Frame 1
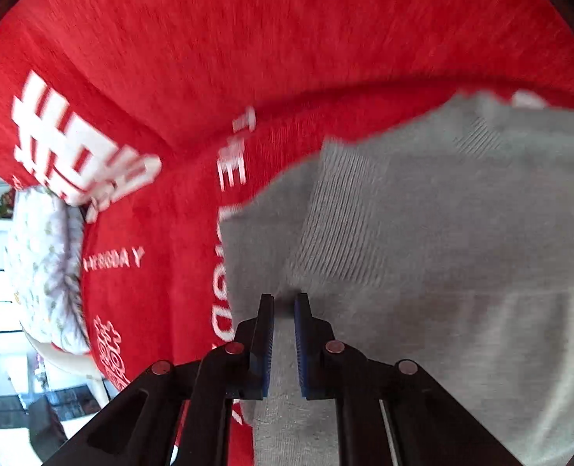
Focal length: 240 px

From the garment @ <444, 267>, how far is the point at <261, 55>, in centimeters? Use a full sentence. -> The segment joining the garment @ <444, 267> and the point at <261, 55> has a length of 15.8 cm.
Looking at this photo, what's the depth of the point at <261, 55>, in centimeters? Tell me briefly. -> The point at <261, 55> is at a depth of 11.8 cm.
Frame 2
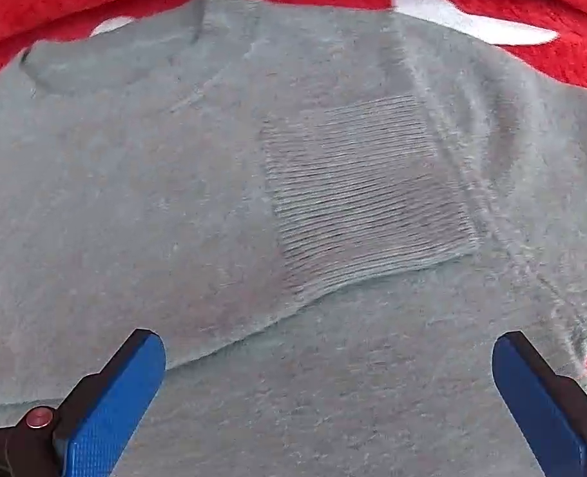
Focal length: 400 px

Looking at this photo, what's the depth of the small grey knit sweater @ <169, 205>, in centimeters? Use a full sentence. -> The camera sees the small grey knit sweater @ <169, 205> at a depth of 17.4 cm.
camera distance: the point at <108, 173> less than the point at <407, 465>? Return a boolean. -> False
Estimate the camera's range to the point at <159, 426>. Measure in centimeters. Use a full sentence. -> In this image, the depth of the point at <159, 426> is roughly 14.9 cm.
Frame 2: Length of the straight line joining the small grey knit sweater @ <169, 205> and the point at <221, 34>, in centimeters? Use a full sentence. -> The distance of the small grey knit sweater @ <169, 205> from the point at <221, 34> is about 10.0 cm.
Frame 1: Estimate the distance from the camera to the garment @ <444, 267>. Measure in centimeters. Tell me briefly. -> From the lens, the garment @ <444, 267> is about 9.9 cm away.
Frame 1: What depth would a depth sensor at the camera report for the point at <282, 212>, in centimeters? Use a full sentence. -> The point at <282, 212> appears at a camera distance of 15.5 cm.
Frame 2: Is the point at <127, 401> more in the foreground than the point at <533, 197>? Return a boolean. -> True
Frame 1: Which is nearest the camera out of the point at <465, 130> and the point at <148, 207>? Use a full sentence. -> Of the point at <148, 207> and the point at <465, 130>, the one nearer the lens is the point at <465, 130>.
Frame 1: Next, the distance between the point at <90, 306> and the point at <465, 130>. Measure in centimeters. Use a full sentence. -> As the crow flies, the point at <90, 306> to the point at <465, 130> is 64.1 cm.
